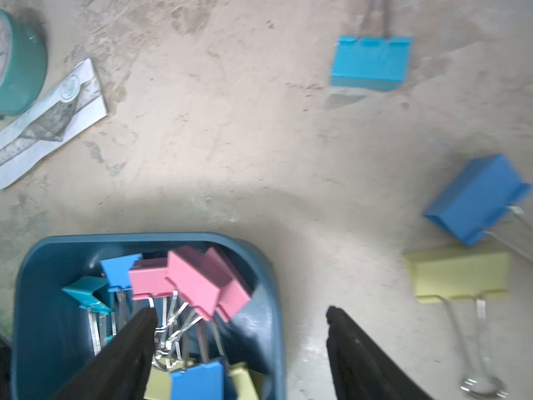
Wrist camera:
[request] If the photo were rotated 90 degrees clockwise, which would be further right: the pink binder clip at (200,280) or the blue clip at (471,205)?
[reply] The blue clip.
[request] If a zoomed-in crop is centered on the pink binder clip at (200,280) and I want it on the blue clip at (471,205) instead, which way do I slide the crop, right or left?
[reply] Right.
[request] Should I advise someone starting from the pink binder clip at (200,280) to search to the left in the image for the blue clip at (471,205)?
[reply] No.
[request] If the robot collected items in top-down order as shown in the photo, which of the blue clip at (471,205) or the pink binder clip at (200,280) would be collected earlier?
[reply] The blue clip.
